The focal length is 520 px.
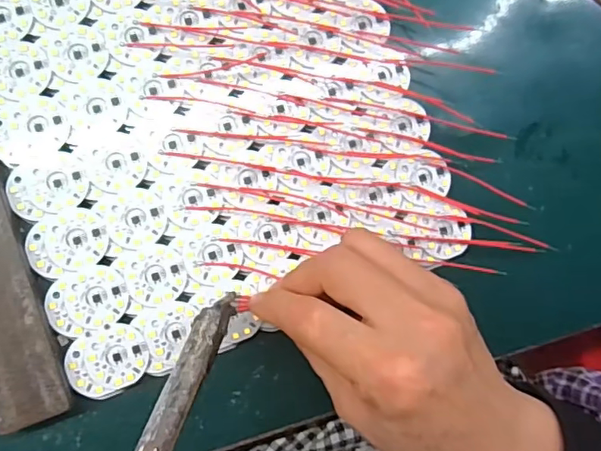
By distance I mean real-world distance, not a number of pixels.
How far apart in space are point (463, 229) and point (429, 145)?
1.97 inches

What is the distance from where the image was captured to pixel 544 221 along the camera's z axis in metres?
0.321

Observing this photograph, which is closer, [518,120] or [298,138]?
[298,138]

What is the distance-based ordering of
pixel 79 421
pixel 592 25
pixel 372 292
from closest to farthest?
pixel 372 292 → pixel 79 421 → pixel 592 25

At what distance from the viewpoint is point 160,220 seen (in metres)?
0.266

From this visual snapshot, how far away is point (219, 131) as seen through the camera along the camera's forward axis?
27.7 centimetres

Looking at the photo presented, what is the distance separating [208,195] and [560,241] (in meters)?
0.206

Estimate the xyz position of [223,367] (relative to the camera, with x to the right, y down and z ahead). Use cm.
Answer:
(-4.1, 7.4, 27.5)

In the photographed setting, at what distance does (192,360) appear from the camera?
0.223m

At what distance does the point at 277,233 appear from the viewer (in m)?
0.279

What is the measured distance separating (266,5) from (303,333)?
0.180m

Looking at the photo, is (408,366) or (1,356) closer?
(408,366)

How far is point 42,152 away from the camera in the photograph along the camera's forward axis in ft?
0.841

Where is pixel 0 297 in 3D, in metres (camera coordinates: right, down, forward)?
(-0.144, 0.035, 0.241)

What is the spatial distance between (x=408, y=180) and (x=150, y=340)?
0.532ft

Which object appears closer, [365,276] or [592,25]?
[365,276]

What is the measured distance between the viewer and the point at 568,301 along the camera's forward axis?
0.321 meters

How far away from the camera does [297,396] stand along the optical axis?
0.283 meters

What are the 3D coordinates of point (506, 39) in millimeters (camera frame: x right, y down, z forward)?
(122, -111, 322)

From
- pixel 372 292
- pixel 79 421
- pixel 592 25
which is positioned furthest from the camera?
pixel 592 25

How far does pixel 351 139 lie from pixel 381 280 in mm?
98

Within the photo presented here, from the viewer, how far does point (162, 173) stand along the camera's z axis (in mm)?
269

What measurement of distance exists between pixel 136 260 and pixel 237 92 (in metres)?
0.105
